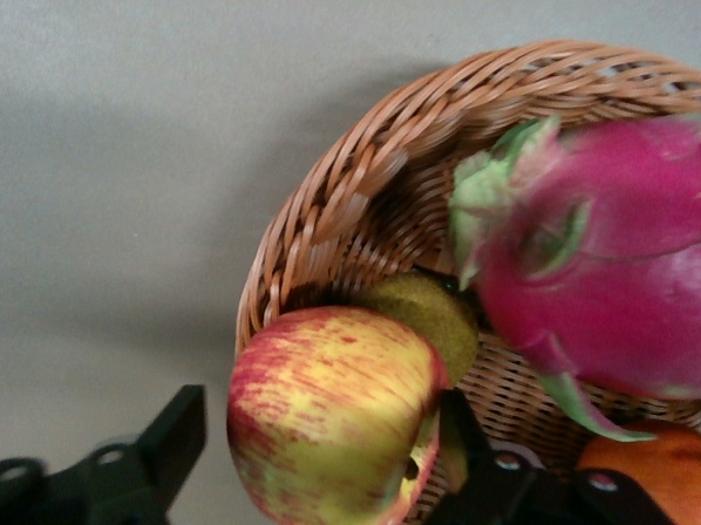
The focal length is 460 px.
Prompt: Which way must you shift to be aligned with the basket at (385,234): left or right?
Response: right

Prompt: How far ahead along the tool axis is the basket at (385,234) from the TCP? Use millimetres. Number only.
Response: 49

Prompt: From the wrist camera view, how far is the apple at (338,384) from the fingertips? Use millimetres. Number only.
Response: 50

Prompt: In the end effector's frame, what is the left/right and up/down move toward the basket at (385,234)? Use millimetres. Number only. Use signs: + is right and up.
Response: 26, 65

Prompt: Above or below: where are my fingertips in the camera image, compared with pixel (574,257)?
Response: below

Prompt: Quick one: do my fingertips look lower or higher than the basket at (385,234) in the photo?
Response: lower

